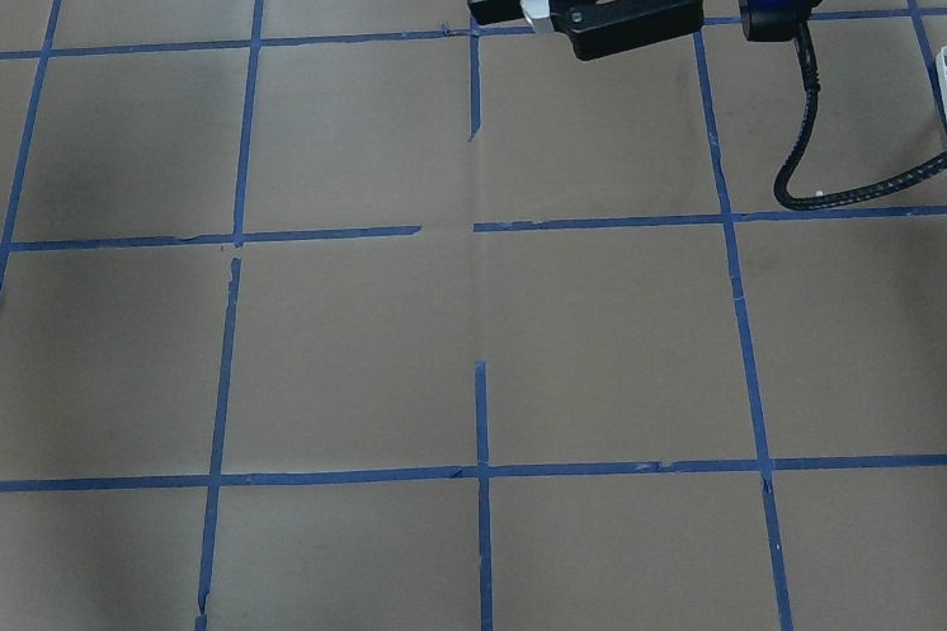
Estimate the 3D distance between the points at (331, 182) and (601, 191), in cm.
27.5
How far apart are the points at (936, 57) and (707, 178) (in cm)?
28.3
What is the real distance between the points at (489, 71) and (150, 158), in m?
0.37
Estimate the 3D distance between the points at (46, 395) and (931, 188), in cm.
87.8
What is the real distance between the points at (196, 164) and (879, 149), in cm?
70.3
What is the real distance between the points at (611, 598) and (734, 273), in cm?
32.0
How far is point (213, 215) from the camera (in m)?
0.91
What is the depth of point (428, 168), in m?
0.91
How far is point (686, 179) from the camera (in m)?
0.89
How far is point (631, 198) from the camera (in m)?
0.89
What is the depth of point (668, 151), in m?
0.91
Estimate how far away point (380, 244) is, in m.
0.88
